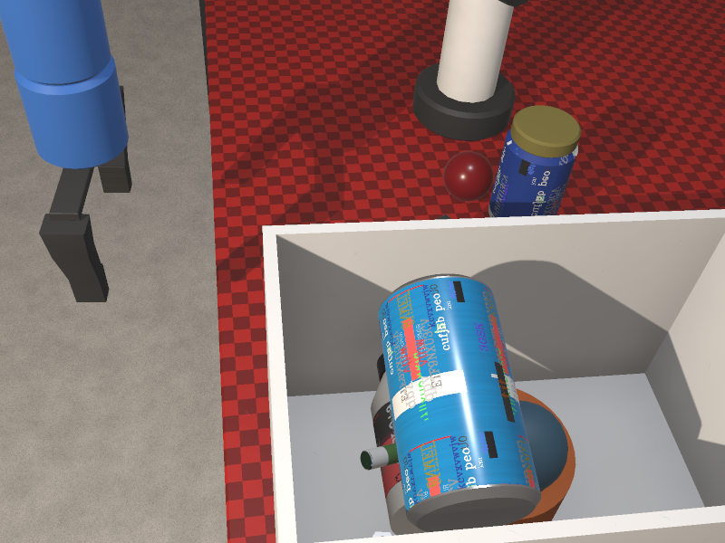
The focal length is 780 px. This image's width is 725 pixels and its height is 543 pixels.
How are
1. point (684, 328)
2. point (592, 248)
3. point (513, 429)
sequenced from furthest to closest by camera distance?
point (684, 328) → point (592, 248) → point (513, 429)

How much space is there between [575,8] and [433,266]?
0.669 metres

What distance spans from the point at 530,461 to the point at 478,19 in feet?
1.567

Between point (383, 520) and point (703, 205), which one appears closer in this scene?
point (383, 520)

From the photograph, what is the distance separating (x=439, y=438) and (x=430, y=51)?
64.8cm

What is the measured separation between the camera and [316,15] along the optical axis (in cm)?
95.4

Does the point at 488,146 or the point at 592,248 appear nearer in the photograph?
the point at 592,248

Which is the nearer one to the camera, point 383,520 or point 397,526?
point 397,526

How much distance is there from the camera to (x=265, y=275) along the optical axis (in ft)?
1.393

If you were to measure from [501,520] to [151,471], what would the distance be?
4.151 feet

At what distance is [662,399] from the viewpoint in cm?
58.1

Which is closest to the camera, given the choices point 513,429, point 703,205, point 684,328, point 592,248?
point 513,429

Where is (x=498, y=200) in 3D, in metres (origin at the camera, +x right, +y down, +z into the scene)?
(0.122, -0.063, 0.691)

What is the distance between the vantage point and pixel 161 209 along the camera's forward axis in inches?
80.16

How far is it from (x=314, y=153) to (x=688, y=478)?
0.443m

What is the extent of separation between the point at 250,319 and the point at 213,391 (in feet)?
3.574

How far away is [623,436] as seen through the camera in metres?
0.565

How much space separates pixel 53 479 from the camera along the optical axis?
1501mm

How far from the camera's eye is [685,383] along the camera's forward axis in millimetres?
549

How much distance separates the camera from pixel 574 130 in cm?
64.3

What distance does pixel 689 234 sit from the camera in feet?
1.614

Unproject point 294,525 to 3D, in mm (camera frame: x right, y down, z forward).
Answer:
(-29, 108, 328)

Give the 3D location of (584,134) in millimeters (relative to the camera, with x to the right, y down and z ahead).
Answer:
(235, -146, 823)
